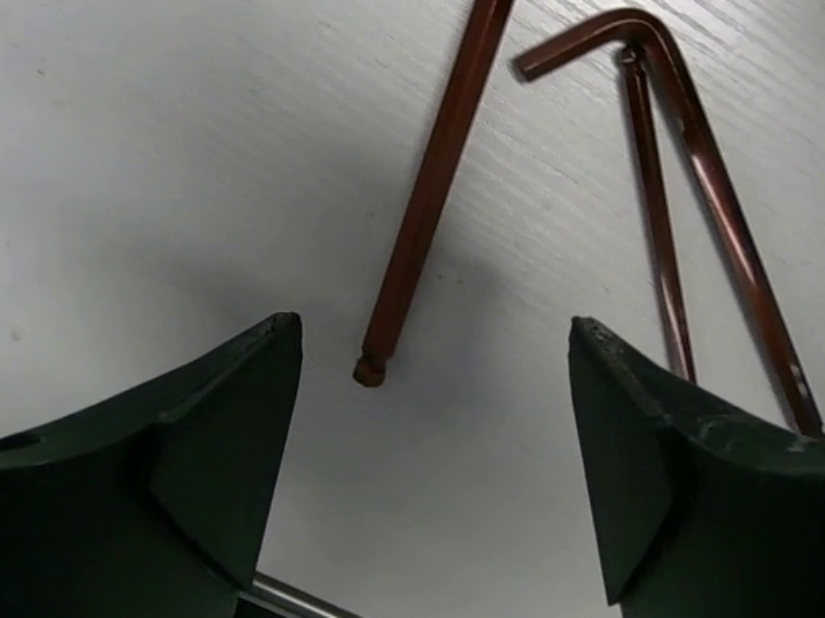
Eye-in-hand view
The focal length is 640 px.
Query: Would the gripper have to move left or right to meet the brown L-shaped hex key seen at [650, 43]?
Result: right
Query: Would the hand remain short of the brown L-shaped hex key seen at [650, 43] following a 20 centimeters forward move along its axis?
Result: nope
